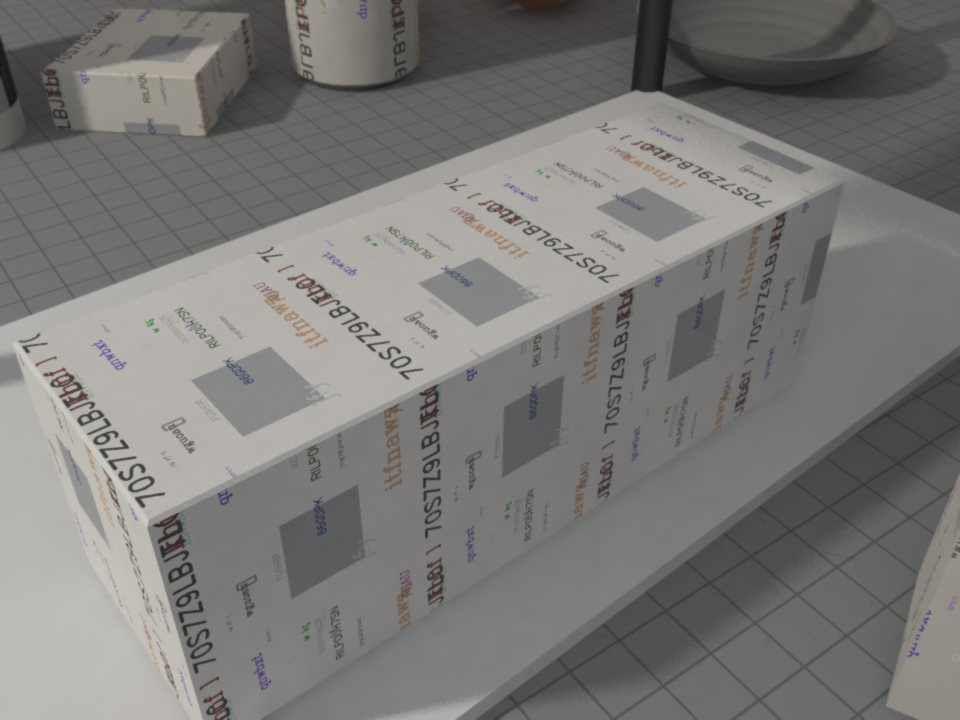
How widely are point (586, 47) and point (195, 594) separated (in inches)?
17.36

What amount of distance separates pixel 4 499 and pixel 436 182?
21.3 cm

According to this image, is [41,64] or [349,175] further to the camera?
[41,64]

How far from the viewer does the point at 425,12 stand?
0.597 meters

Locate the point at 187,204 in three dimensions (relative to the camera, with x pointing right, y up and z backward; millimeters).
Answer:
(-120, 64, -411)

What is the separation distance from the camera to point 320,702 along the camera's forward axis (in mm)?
222

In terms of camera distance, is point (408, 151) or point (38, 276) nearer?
point (38, 276)

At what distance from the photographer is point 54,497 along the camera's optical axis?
0.271 m

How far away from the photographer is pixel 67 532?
261 mm

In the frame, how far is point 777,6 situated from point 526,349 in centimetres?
43.4

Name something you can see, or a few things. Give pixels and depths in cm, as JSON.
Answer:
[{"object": "box", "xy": [152, 72], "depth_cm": 44.7}]

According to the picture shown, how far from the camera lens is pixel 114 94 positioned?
45.2 centimetres

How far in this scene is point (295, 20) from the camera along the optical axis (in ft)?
1.605

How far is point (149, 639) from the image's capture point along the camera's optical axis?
0.220 m

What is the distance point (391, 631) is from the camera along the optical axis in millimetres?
234

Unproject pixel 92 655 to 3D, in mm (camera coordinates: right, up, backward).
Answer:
(-90, -68, -231)

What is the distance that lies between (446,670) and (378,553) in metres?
0.035
